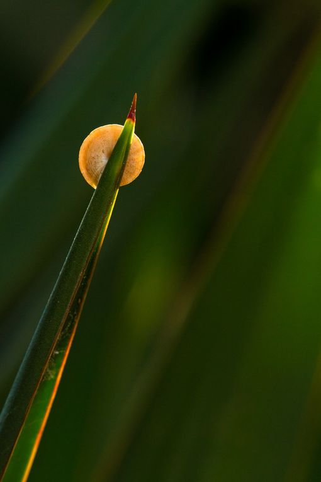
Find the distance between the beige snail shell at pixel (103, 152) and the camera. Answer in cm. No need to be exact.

18

